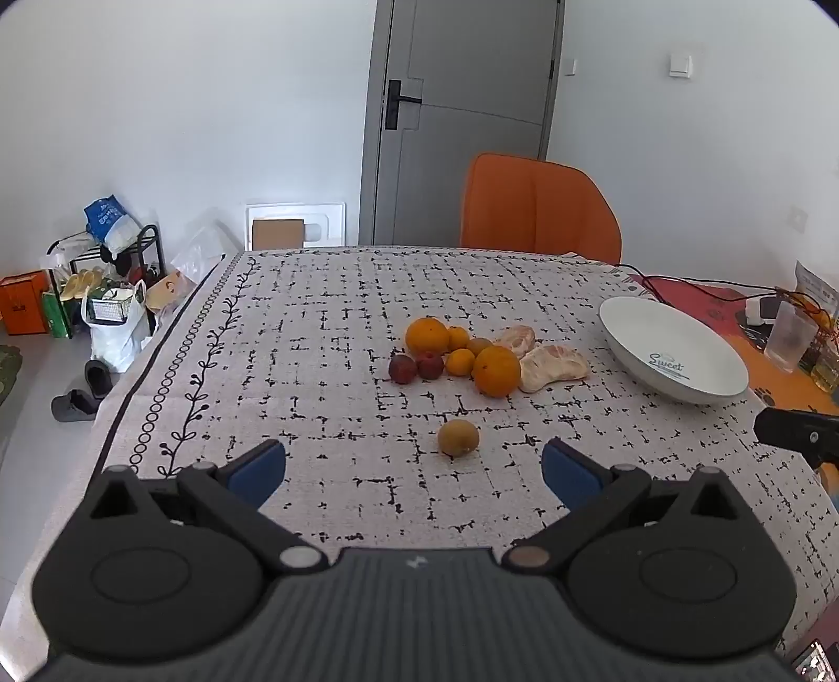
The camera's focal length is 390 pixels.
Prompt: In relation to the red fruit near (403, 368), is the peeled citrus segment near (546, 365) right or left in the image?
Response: right

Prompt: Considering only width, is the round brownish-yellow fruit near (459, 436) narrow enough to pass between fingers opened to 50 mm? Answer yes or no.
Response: Yes.

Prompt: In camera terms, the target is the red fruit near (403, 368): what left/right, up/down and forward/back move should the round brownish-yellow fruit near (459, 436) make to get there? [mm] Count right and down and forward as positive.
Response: -39, -44, 63

